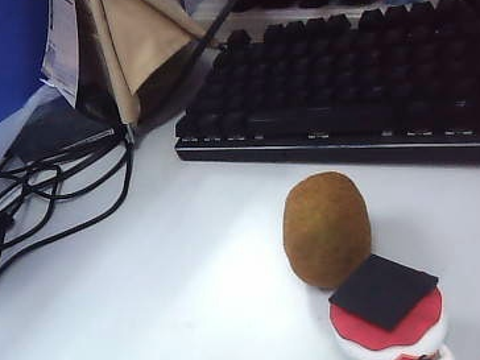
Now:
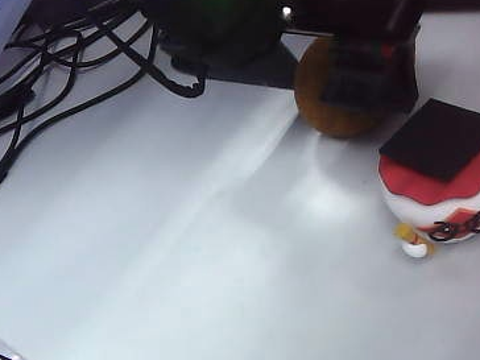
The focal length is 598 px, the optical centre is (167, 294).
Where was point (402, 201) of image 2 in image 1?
[352, 345]
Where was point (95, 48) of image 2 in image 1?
[74, 181]
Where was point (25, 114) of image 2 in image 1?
[6, 240]
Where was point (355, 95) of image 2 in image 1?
moved
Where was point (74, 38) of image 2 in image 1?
[54, 172]
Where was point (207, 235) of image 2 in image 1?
out of view
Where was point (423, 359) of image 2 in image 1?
out of view
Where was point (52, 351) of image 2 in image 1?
out of view
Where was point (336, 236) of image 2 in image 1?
out of view
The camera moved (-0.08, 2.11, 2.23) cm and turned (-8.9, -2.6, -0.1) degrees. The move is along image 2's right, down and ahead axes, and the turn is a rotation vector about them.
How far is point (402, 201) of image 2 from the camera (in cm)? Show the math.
Same point in image 1: (352, 345)
Lens distortion: small
With the camera's turn undone = (352, 345) rotated by (8.9, 2.6, 0.1) degrees = (382, 252)
Parallax in y = 252 - 201 = 51 px
Pixels from centre = 252 - 294 = -42 px
Depth = (focal length * move down - pixels from centre * move ahead) / parallax = (598 * 2.11 - (-42) * 2.23) / 51 = (1261.78 - (-93.66)) / 51 = 1355.44 / 51 = 26.6 cm
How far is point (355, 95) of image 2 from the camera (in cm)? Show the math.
Same point in image 1: it moved, so can't triangulate
Estimated depth: about 26.4 cm
